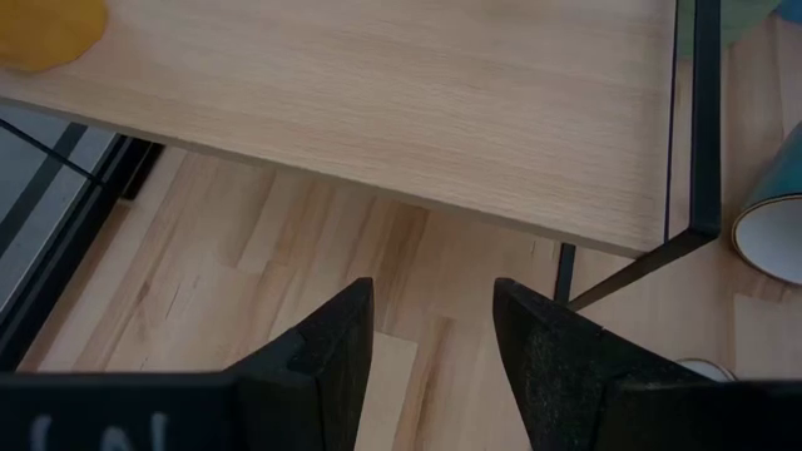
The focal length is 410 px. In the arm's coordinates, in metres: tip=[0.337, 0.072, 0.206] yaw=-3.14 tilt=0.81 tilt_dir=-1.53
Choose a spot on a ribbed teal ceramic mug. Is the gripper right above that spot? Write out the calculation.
Ribbed teal ceramic mug: pixel (767, 227)
Spot straight below the gripper: (429, 383)
Error right in the picture ≈ 0.259 m
Error up in the picture ≈ 0.107 m
Picture right, in the arm's axes = (cos(yaw), sin(yaw)) = (cos(-3.14), sin(-3.14)) = (-1.000, -0.002)
Picture up, in the arm's axes = (-sin(yaw), cos(yaw)) = (0.002, -1.000)
Move = error right × picture right + error up × picture up = 0.259 × (-1.000, -0.002) + 0.107 × (0.002, -1.000) = (-0.259, -0.108) m
Target = tip + move = (0.337, 0.072) + (-0.259, -0.108) = (0.078, -0.036) m
Length of the move = √((-0.259)² + (-0.108)²) = 0.281 m
Lined up (within 0.02 m)? 0.281 ≥ 0.02, so no
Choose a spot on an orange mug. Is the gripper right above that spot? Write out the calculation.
Orange mug: pixel (52, 29)
Spot straight below the gripper: (429, 383)
Error right in the picture ≈ -0.204 m
Error up in the picture ≈ 0.162 m
Picture right, in the arm's axes = (cos(yaw), sin(yaw)) = (cos(-3.14), sin(-3.14)) = (-1.000, -0.002)
Picture up, in the arm's axes = (-sin(yaw), cos(yaw)) = (0.002, -1.000)
Move = error right × picture right + error up × picture up = -0.204 × (-1.000, -0.002) + 0.162 × (0.002, -1.000) = (0.204, -0.162) m
Target = tip + move = (0.337, 0.072) + (0.204, -0.162) = (0.541, -0.090) m
Length of the move = √(0.204² + (-0.162)²) = 0.260 m
Lined up (within 0.02 m)? 0.260 ≥ 0.02, so no
